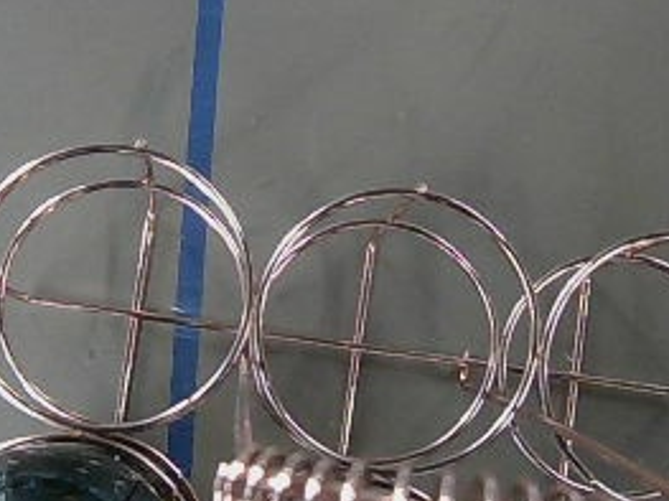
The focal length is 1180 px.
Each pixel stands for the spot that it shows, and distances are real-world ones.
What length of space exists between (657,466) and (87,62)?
27.6cm

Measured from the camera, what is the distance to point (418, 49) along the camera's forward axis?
0.478 meters

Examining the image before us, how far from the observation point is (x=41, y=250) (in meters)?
0.459

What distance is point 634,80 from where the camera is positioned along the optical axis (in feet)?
1.581

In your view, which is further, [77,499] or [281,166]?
[281,166]

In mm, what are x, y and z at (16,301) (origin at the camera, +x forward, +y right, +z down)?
(456, -124, 20)

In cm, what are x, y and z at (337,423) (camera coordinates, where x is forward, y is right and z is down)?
(45.7, 0.1, 6.8)

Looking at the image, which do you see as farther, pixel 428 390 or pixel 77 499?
pixel 428 390

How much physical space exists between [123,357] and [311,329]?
0.074 meters

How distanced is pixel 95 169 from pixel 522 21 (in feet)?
0.596

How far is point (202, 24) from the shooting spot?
0.473 meters

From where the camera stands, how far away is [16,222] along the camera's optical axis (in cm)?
45.9

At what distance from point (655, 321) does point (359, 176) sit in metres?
0.131

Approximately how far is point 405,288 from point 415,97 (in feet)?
0.253

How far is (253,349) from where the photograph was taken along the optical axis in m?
0.453

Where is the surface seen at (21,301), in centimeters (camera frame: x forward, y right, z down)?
(45.5, -12.1, 2.0)

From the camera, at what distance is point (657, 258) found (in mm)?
426

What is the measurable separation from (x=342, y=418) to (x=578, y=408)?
9.4 cm

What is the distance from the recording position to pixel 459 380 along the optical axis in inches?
18.11

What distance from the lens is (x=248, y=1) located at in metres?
0.476
